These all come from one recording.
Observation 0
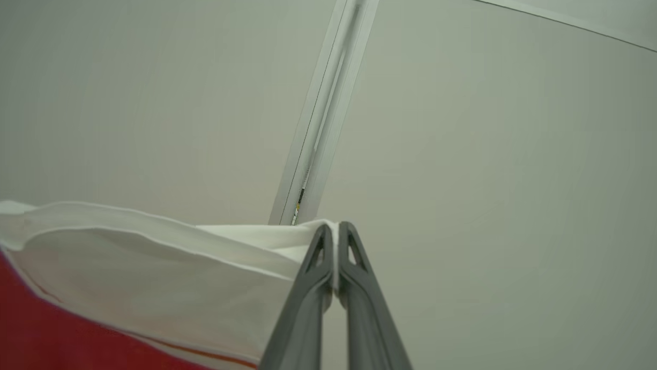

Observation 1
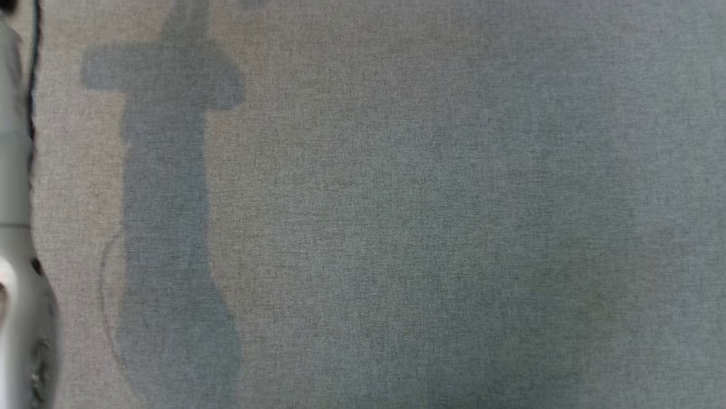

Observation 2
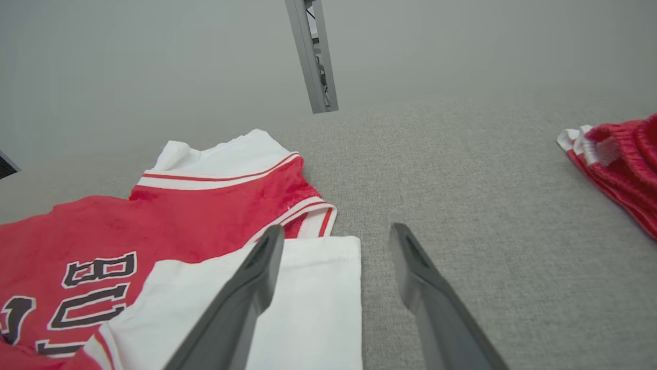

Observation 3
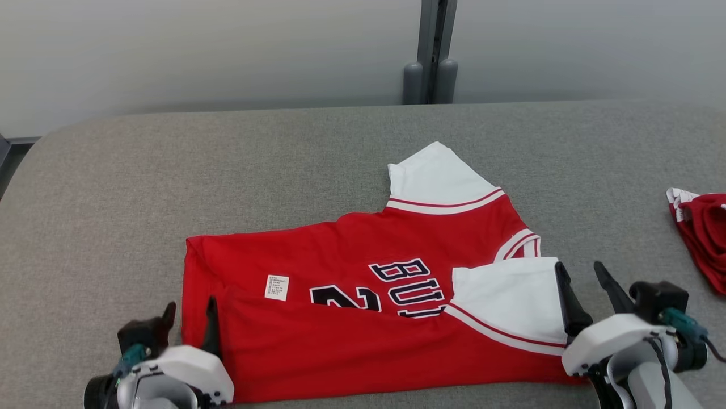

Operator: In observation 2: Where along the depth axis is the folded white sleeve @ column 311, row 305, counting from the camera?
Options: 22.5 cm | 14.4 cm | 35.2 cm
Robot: 14.4 cm
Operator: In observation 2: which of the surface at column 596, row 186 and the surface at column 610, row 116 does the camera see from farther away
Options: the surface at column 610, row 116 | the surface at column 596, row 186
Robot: the surface at column 610, row 116
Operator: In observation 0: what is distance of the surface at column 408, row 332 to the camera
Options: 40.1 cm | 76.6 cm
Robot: 40.1 cm
